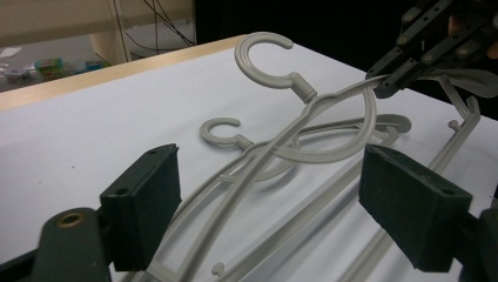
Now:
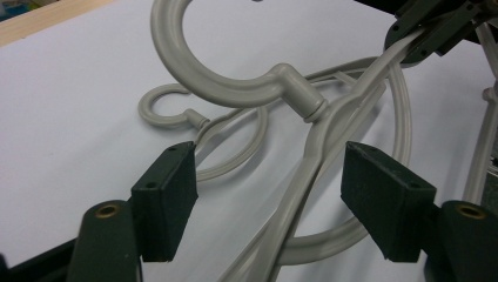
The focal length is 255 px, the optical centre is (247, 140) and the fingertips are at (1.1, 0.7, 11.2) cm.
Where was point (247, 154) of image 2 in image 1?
[281, 169]
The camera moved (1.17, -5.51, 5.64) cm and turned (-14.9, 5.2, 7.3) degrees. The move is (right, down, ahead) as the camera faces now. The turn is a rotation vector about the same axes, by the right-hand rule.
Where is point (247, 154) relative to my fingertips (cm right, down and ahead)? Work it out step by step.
Match in image 1: (281, 169)
Lens distortion: small
With the camera's turn undone = (281, 169) rotated by (14.9, -5.2, -7.3) degrees = (257, 99)
Parallax in y = 99 − 154 = -55 px
Pixels from centre = 99 − 140 = -41 px
Depth = (focal length × move down − pixels from centre × move ahead) ÷ parallax = (255 × (-5.51) − (-41) × 5.64) ÷ (-55) = (-1405.05 − (-231.24)) ÷ (-55) = -1173.81 ÷ (-55) = 21.3 cm
Right of the camera = (x − centre x) × depth ÷ focal length = (247 − 247) × 21.3 ÷ 255 = 0.0 cm
Down from the camera = (y − centre y) × depth ÷ focal length = (154 − 140) × 21.3 ÷ 255 = 1.2 cm
Offset = (right, down, depth) − fingertips = (0.0, 1.2, 21.3) − (1.1, 0.7, 11.2) = (-1.1, 0.5, 10.1) cm
Would the fingertips close on that exact spot? no
